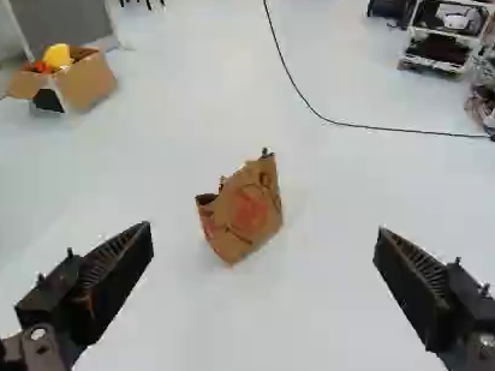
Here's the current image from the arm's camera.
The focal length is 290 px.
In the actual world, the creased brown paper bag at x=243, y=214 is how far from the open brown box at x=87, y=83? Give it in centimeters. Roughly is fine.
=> Best guess: 154 cm.
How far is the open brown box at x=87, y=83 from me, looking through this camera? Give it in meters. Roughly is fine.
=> Estimated at 1.90 m.
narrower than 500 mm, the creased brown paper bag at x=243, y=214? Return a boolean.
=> true
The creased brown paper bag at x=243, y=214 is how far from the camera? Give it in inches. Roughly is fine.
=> The depth is 42 in.
